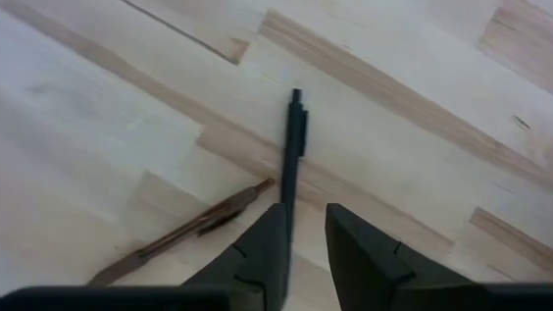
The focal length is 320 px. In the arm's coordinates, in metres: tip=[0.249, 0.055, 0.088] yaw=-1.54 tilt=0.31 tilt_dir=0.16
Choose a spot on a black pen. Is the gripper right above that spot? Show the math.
Black pen: pixel (293, 138)
Going straight down, the gripper lands at: (304, 185)
Gap right in the picture ≈ -0.007 m
Gap up in the picture ≈ 0.030 m
Picture right, in the arm's axes = (cos(yaw), sin(yaw)) = (cos(-1.54), sin(-1.54)) = (0.031, -1.000)
Picture up, in the arm's axes = (-sin(yaw), cos(yaw)) = (1.000, 0.031)
Move = gap right · picture right + gap up · picture up = -0.007 · (0.031, -1.000) + 0.030 · (1.000, 0.031) = (0.030, 0.008) m
Goal = tip + move = (0.249, 0.055) + (0.030, 0.008) = (0.279, 0.063) m
Length of the move = √(0.030² + 0.008²) = 0.031 m
Lined up (within 0.02 m)? 0.031 ≥ 0.02, so no
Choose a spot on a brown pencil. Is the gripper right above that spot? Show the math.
Brown pencil: pixel (186, 232)
Going straight down, the gripper lands at: (304, 185)
Gap right in the picture ≈ -0.078 m
Gap up in the picture ≈ -0.032 m
Picture right, in the arm's axes = (cos(yaw), sin(yaw)) = (cos(-1.54), sin(-1.54)) = (0.031, -1.000)
Picture up, in the arm's axes = (-sin(yaw), cos(yaw)) = (1.000, 0.031)
Move = gap right · picture right + gap up · picture up = -0.078 · (0.031, -1.000) + (-0.032) · (1.000, 0.031) = (-0.034, 0.077) m
Goal = tip + move = (0.249, 0.055) + (-0.034, 0.077) = (0.215, 0.132) m
Length of the move = √((-0.034)² + 0.077²) = 0.084 m
Lined up (within 0.02 m)? 0.084 ≥ 0.02, so no
